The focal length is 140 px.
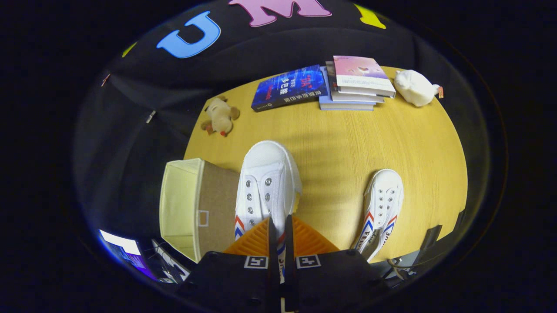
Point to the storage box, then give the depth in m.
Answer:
(196, 204), 0.227 m

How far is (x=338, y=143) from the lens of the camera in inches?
13.62

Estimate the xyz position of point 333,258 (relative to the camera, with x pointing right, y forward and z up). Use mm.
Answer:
(30, 62, -65)

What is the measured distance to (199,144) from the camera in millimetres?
582

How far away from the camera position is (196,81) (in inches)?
24.23

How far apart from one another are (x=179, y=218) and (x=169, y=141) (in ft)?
2.655

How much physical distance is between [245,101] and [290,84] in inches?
9.60

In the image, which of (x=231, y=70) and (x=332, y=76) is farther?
(x=231, y=70)

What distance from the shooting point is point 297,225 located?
121 millimetres

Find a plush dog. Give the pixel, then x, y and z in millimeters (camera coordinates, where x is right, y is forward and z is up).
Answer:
(220, 116), at (-241, 494, 206)

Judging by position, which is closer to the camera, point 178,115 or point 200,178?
point 200,178

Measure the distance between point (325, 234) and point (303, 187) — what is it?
144 millimetres

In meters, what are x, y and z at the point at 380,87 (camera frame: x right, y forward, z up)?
(0.255, 0.253, 0.224)

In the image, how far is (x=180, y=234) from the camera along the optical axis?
0.312m

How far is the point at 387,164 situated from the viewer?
10.87 inches

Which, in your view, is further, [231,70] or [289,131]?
[231,70]

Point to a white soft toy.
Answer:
(415, 88)

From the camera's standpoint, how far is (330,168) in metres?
0.333

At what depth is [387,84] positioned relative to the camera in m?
0.246

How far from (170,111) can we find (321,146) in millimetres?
1083
